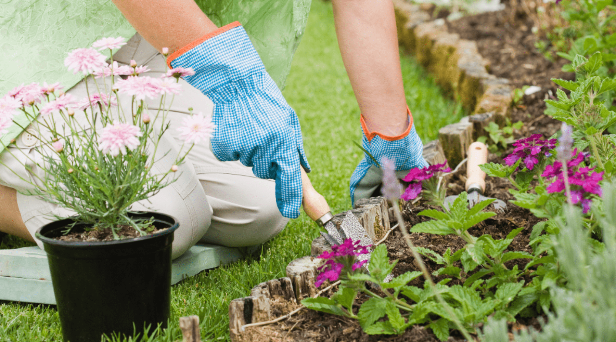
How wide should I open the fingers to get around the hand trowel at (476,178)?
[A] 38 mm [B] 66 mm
[B]
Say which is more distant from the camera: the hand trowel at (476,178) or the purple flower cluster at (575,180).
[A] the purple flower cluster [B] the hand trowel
[B]
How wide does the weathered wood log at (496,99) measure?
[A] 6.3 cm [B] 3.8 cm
[A]
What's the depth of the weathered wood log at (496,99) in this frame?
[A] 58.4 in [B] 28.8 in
[A]
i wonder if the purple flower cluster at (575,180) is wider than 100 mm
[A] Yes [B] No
[B]
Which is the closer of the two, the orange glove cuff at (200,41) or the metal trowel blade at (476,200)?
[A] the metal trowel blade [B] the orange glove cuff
[B]
